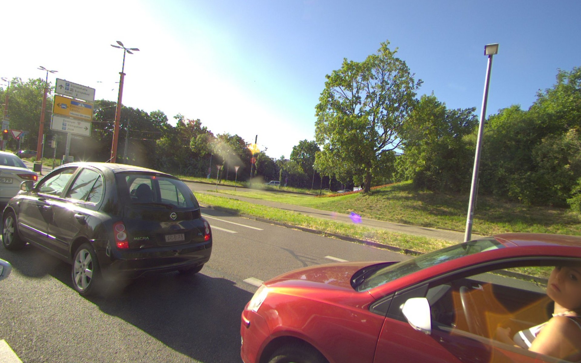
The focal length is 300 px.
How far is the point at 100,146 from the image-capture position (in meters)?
62.5

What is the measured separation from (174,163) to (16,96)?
36708mm

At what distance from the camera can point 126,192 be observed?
3690 millimetres

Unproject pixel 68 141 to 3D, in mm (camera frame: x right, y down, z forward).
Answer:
(-44772, -9337, 59774)

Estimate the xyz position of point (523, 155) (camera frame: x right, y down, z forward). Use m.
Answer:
(13.86, -1.99, 17.89)

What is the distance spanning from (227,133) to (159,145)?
29.6 metres

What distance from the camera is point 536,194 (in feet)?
54.7

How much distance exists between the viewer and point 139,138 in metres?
62.7

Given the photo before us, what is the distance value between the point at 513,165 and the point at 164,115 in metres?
73.2

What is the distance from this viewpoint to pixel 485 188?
1876 centimetres

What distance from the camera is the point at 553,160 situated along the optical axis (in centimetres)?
1660

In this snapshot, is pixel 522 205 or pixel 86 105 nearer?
pixel 522 205

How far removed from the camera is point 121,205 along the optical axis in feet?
11.5

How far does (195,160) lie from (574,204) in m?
71.5

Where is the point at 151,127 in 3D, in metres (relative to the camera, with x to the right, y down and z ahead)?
(-31.06, -13.20, 66.21)

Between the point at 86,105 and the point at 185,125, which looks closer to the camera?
the point at 86,105

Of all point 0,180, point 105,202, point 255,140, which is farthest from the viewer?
point 255,140

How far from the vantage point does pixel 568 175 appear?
15665 millimetres

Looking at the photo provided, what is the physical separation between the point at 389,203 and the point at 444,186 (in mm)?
3708

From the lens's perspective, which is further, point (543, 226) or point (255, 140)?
point (255, 140)

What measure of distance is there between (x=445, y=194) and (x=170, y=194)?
2000 cm

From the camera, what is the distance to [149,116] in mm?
72993

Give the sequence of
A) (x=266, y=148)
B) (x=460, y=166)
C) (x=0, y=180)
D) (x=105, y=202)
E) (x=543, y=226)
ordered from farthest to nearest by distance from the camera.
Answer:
(x=266, y=148) > (x=460, y=166) > (x=543, y=226) > (x=0, y=180) > (x=105, y=202)
